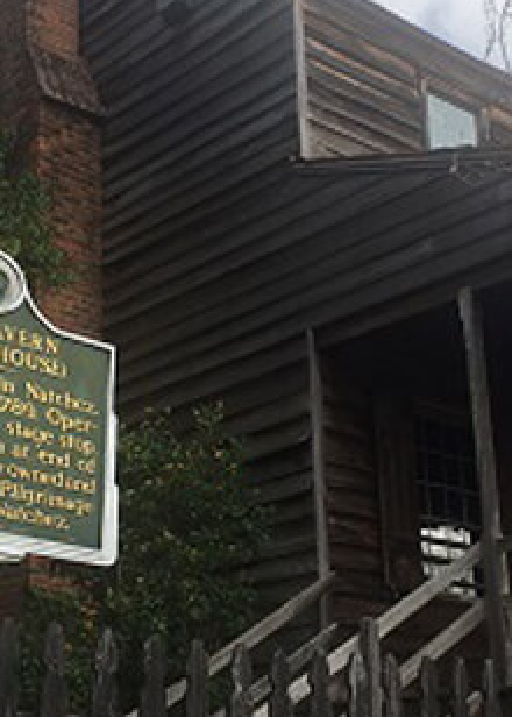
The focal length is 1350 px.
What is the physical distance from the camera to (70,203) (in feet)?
47.5

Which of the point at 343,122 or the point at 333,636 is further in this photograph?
the point at 343,122

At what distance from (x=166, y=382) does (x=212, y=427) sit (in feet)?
5.71

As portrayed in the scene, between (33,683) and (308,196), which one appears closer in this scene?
(33,683)

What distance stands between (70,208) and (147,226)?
97 centimetres

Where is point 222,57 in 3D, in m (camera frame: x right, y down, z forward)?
(-0.35, -3.16, 14.16)

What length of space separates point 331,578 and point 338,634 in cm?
49

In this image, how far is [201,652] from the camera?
16.0 feet

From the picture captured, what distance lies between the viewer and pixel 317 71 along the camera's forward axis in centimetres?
1358

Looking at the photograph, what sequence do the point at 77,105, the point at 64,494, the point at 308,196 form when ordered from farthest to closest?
the point at 77,105 → the point at 308,196 → the point at 64,494

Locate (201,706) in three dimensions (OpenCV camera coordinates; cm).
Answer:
(-20, 126, 488)

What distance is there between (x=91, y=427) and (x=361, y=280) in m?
5.14

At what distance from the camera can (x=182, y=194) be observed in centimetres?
1375

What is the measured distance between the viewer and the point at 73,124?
1472 cm

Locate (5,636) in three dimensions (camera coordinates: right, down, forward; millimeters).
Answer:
(-822, 914, 4419)

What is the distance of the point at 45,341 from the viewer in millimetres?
6412

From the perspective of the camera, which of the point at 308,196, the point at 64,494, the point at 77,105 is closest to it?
the point at 64,494

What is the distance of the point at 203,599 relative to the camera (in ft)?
35.0

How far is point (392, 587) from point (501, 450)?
7.31 feet

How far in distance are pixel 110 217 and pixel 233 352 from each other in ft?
9.81

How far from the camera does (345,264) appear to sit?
11.4 m

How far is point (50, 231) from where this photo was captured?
13.0 meters
